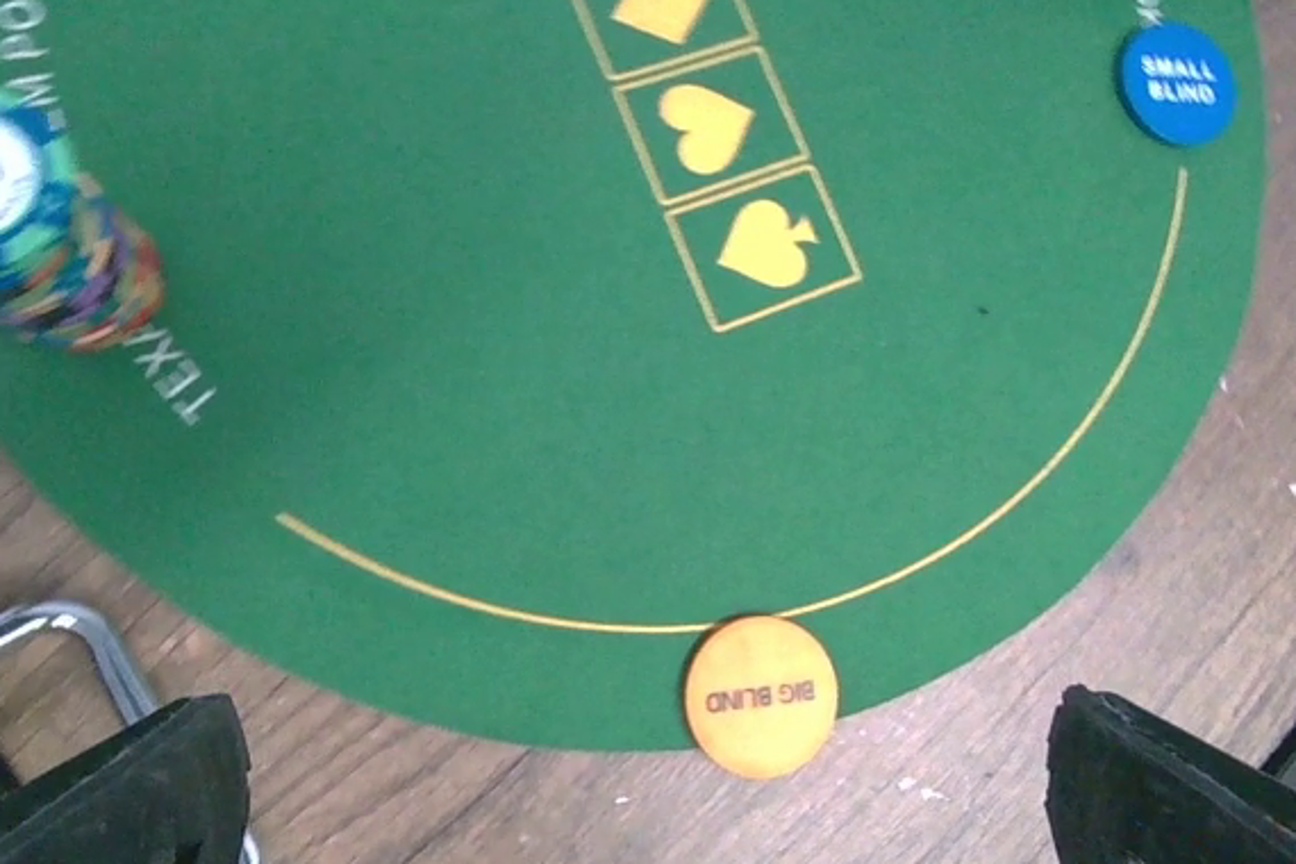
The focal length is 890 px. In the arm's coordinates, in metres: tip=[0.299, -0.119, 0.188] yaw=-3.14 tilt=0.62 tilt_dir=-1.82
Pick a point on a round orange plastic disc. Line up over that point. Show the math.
Round orange plastic disc: pixel (760, 690)
Spot straight below the gripper: (543, 632)
Offset right in the picture ≈ 0.067 m
Offset up in the picture ≈ -0.018 m
Picture right, in the arm's axes = (cos(yaw), sin(yaw)) = (cos(-3.14), sin(-3.14)) = (-1.000, -0.002)
Picture up, in the arm's axes = (-sin(yaw), cos(yaw)) = (0.002, -1.000)
Move = offset right · picture right + offset up · picture up = 0.067 · (-1.000, -0.002) + (-0.018) · (0.002, -1.000) = (-0.067, 0.018) m
New position = tip + move = (0.299, -0.119) + (-0.067, 0.018) = (0.232, -0.101) m
Length of the move = √((-0.067)² + 0.018²) = 0.069 m
Lined up before the move (within 0.02 m)? 0.069 ≥ 0.02, so no
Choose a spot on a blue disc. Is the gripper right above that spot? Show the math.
Blue disc: pixel (1181, 92)
Spot straight below the gripper: (543, 632)
Offset right in the picture ≈ 0.238 m
Offset up in the picture ≈ 0.195 m
Picture right, in the arm's axes = (cos(yaw), sin(yaw)) = (cos(-3.14), sin(-3.14)) = (-1.000, -0.002)
Picture up, in the arm's axes = (-sin(yaw), cos(yaw)) = (0.002, -1.000)
Move = offset right · picture right + offset up · picture up = 0.238 · (-1.000, -0.002) + 0.195 · (0.002, -1.000) = (-0.238, -0.195) m
New position = tip + move = (0.299, -0.119) + (-0.238, -0.195) = (0.061, -0.314) m
Length of the move = √((-0.238)² + (-0.195)²) = 0.308 m
Lined up (within 0.02 m)? 0.308 ≥ 0.02, so no
